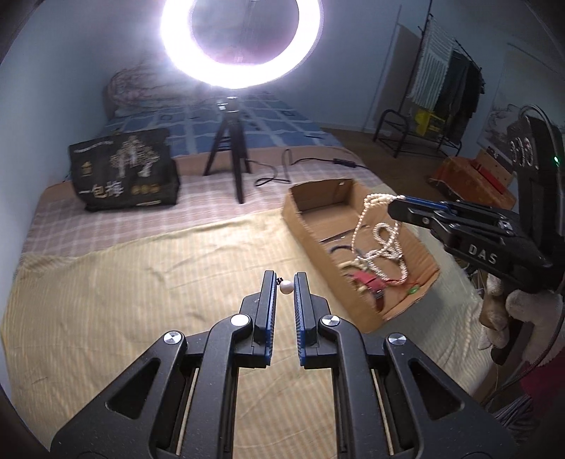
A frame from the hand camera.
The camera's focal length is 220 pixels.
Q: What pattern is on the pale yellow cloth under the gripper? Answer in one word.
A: Striped
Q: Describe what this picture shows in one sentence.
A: A gripper holds a small white bead-like item over a cloth-covered surface, with a wooden box of jewelry, a second hand-held gripper, a dark bag and a lit ring light on a tripod around it.
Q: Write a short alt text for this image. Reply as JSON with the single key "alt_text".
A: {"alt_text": "Gripper holding a small pearl-like item above a pale yellow cloth, beside a wooden box of jewelry, with a glowing ring light behind"}
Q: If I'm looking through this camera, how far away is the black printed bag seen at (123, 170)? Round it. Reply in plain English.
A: I'd estimate 30 cm.
